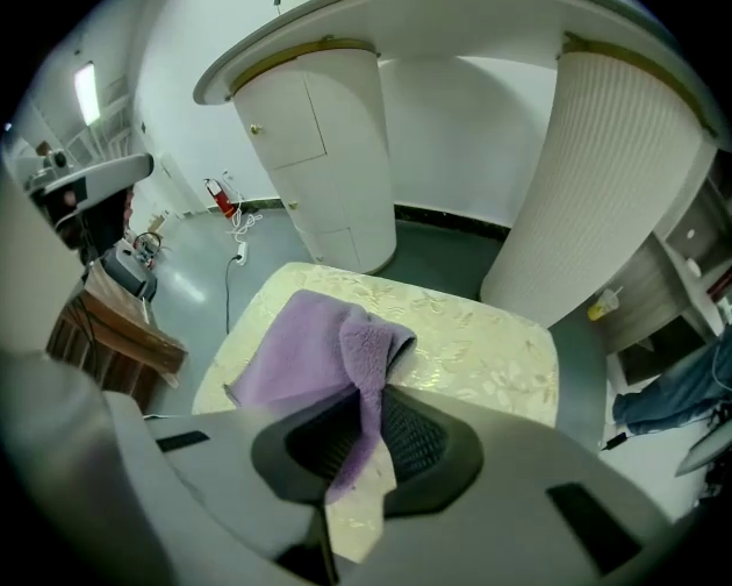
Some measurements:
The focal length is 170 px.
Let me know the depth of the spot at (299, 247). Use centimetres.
about 96.5 centimeters
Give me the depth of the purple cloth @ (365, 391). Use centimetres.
about 9.6 centimeters
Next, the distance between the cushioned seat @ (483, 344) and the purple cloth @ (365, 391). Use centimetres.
about 9.7 centimeters
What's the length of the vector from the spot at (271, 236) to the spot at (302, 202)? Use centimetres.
about 81.0 centimeters
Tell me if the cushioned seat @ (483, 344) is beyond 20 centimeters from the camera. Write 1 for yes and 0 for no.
0
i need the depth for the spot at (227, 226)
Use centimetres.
about 140.0 centimeters
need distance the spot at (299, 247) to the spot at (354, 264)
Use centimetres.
about 48.5 centimeters
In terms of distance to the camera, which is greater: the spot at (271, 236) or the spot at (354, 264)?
the spot at (271, 236)
